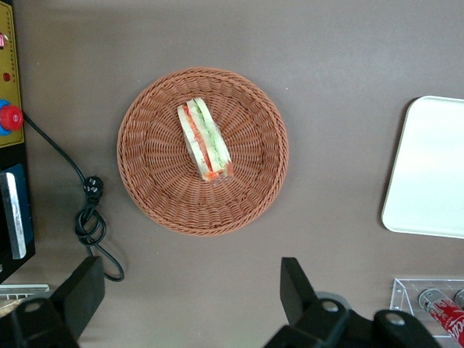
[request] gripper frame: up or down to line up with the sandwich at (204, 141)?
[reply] up
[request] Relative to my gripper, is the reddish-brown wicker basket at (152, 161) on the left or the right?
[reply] left
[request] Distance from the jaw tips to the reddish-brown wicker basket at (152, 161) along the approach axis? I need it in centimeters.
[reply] 40.3
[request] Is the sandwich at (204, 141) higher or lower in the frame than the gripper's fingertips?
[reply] Higher
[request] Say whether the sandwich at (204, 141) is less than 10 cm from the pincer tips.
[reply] No
